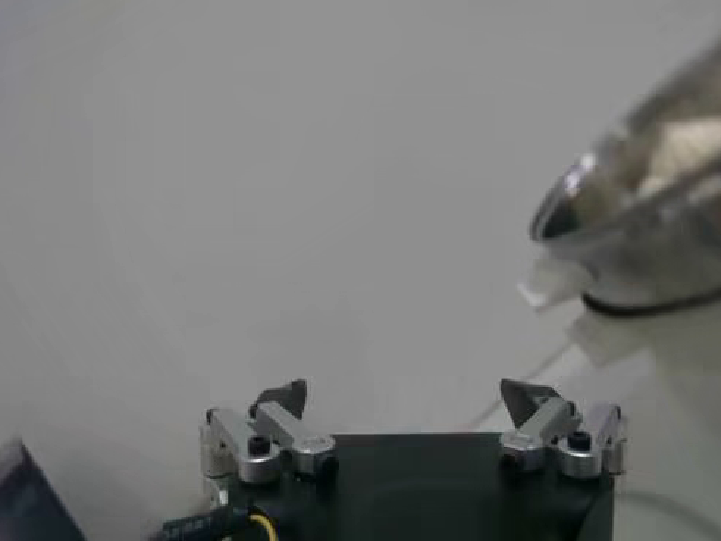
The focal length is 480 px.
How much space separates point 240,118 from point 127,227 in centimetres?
23.8

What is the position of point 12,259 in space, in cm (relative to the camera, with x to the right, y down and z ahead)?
(-54.0, -1.7, 76.3)

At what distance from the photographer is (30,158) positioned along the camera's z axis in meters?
0.724

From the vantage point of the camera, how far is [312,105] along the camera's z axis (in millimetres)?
676

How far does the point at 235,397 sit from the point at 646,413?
56.3 centimetres

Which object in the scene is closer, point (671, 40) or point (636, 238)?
point (636, 238)

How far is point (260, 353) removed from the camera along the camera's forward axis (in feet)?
2.428

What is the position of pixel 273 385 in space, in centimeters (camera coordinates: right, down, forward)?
(-13.2, 17.7, 74.5)

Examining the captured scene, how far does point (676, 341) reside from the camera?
298 mm

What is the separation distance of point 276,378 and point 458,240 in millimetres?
344

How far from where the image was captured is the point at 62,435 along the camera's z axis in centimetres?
80.4

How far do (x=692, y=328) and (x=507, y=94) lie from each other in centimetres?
45.6

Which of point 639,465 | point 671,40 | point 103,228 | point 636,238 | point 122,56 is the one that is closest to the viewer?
point 636,238

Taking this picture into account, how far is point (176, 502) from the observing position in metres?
0.793

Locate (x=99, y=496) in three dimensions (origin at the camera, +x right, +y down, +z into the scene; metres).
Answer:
(-0.436, 0.376, 0.811)

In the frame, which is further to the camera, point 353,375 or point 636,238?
point 353,375

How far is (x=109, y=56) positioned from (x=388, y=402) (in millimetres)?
634

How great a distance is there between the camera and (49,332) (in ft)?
2.557

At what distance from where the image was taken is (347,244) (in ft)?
2.298

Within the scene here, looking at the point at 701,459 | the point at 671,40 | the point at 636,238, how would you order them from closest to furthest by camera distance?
the point at 636,238 → the point at 701,459 → the point at 671,40

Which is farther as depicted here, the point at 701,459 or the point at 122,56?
the point at 122,56

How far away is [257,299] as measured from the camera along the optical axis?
2.391 feet

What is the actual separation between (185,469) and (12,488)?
0.792 feet
